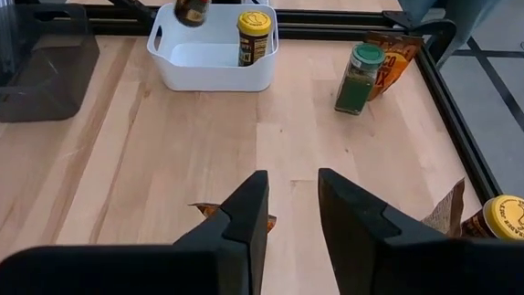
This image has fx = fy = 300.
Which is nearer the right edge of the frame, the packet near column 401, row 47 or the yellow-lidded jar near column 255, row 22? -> the packet
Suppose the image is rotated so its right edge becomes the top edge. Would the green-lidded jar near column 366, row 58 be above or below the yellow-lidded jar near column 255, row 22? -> above
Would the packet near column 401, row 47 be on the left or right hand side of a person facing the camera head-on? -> left
